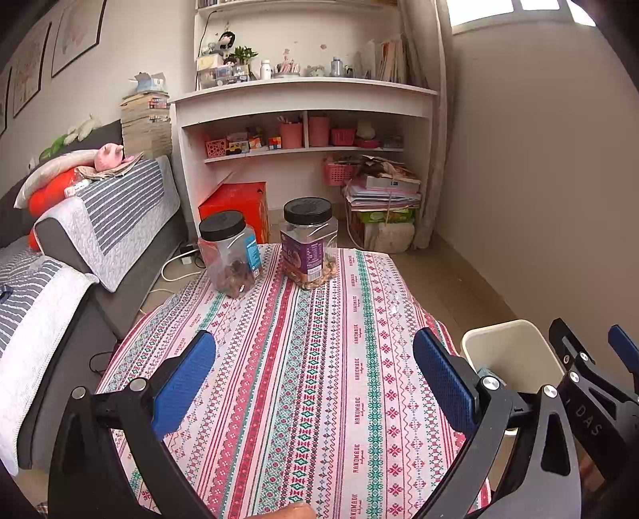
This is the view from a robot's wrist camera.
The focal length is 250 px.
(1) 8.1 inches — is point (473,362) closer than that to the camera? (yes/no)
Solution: no
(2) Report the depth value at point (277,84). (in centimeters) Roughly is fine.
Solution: 65 centimeters or so.
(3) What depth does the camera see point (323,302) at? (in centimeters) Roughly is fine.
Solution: Around 48 centimeters.
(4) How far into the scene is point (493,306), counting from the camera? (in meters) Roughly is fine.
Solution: Depth: 0.72 meters.
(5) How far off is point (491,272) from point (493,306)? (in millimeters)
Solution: About 125 millimeters apart.
